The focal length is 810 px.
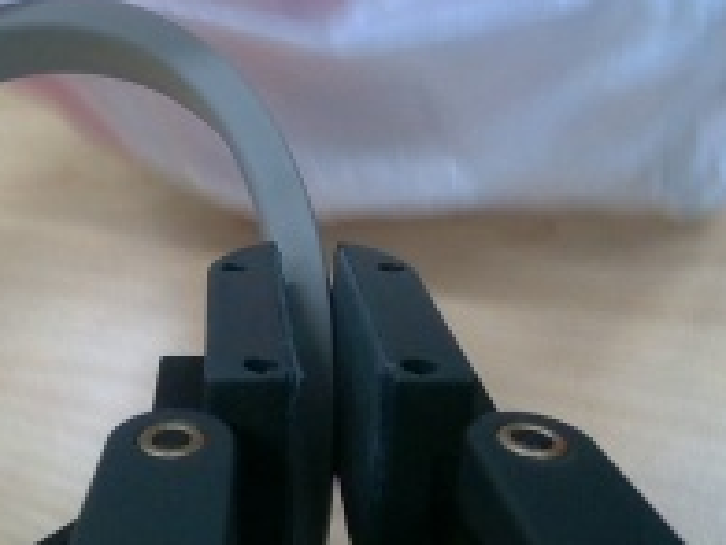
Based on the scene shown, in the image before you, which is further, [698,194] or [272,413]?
[698,194]

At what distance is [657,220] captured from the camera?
1.008ft

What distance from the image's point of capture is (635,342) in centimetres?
27.7

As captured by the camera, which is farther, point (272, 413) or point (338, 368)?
point (338, 368)

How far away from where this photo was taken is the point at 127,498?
6.2 cm

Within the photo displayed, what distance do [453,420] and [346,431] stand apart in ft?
0.053

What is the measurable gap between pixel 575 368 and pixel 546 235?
56 mm

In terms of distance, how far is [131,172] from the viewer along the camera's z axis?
1.163ft

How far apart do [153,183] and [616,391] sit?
204 mm

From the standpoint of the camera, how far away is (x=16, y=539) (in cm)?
25.0

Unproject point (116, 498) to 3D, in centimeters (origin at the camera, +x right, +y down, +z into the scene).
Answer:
(-2.0, 1.8, 6.2)

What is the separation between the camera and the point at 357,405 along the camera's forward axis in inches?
3.44

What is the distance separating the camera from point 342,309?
100mm

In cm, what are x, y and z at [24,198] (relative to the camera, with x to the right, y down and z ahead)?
(-15.6, -3.4, 35.2)

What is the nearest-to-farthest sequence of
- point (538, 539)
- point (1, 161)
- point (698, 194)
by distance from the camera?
point (538, 539) → point (698, 194) → point (1, 161)

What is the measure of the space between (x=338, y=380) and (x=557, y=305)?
203mm

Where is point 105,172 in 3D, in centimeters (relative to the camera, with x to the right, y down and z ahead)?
(-11.8, -4.6, 35.7)

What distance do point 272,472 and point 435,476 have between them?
0.63 inches

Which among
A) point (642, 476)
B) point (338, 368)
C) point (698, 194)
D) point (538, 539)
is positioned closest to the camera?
point (538, 539)

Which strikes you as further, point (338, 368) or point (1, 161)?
point (1, 161)

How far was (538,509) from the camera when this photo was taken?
0.066 metres

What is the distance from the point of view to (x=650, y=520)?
0.066 meters

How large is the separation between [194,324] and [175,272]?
2.8cm
